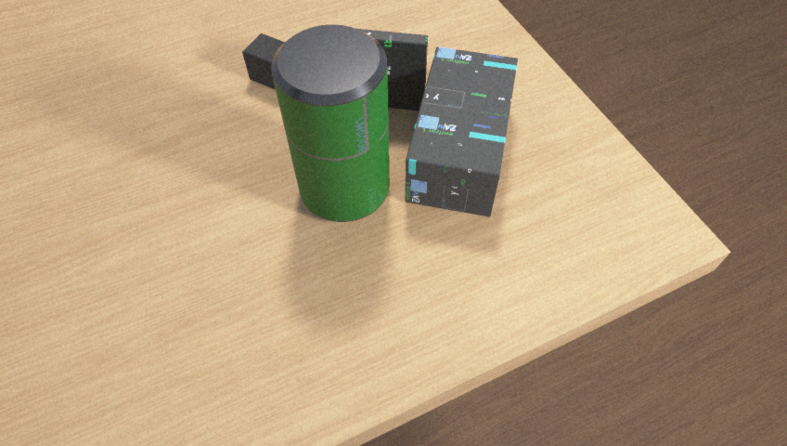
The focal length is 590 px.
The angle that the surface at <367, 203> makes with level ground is 90°.
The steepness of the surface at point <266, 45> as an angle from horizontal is 0°.
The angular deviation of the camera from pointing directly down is 34°.
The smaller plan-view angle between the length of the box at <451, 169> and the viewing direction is 13°.
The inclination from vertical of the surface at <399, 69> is 0°.
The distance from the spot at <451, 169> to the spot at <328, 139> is 8.8 centimetres.
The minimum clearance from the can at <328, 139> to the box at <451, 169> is 1.3 centimetres.
